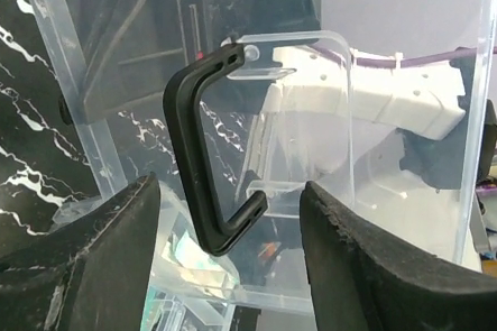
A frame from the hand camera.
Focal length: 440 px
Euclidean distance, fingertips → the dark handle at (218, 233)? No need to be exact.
3 cm
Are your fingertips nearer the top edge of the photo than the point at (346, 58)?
no
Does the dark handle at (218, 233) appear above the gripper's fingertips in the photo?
no
